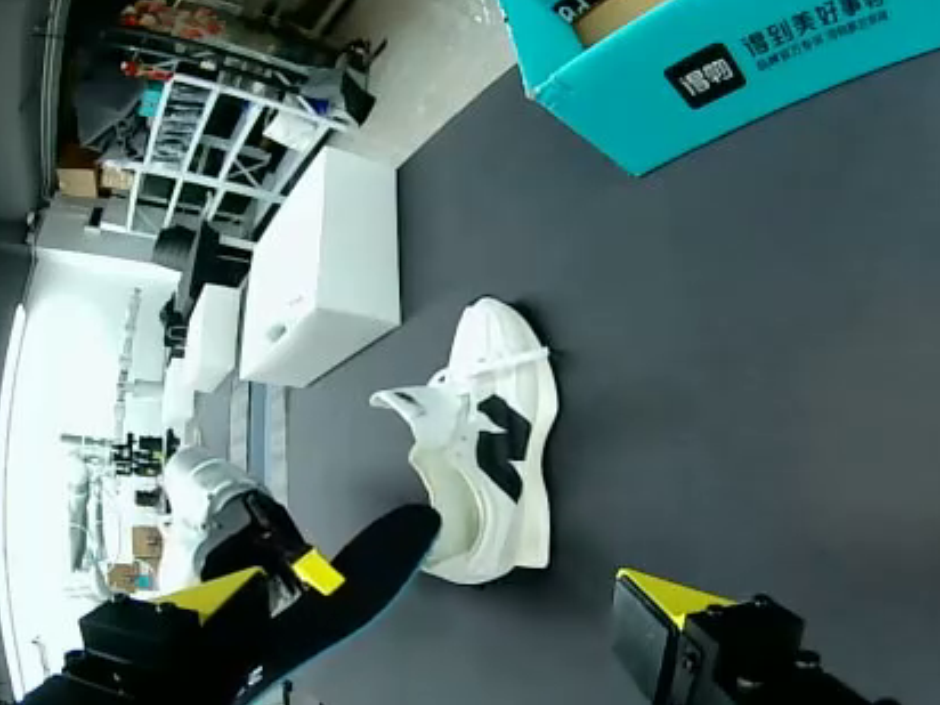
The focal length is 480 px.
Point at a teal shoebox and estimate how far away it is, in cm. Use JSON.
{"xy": [644, 99], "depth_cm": 30.0}
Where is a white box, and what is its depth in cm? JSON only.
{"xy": [325, 263], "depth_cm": 63.3}
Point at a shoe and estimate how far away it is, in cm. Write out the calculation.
Position in the image: (482, 418)
Edge pixels: (412, 464), (554, 420)
Size in pixels = √((554 - 412)² + (464 - 420)²) = 149 px
True size ≈ 14.2 cm
Depth = focal length · true size / size in pixels = 480 · 14.2 / 149 = 45.7 cm
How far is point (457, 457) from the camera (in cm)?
41.6
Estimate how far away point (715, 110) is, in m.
0.30
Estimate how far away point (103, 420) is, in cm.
376.8
